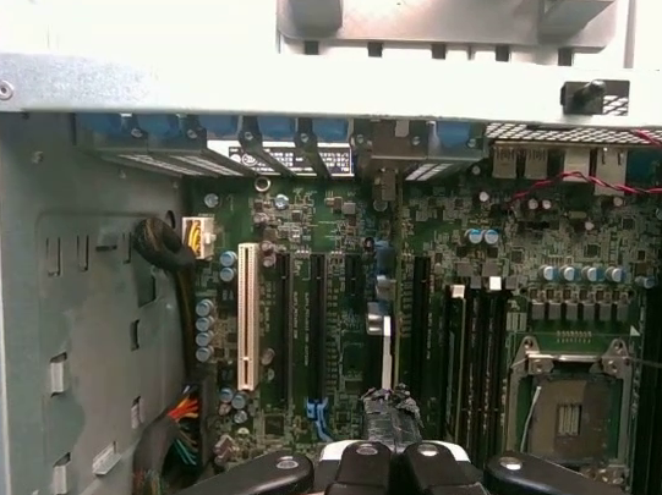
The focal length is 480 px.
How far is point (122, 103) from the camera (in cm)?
13.5
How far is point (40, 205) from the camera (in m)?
0.16
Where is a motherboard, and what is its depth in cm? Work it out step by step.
Location: (486, 289)
Opposite edges: (196, 299), (645, 317)
Apparent size = √((645 − 196)² + (317 − 299)²) = 449 px
Actual size ≈ 27.4 cm
Distance from the camera = focal length × actual size ÷ apparent size = 480 × 27.4 ÷ 449 = 29.3 cm
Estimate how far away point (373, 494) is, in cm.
8.9
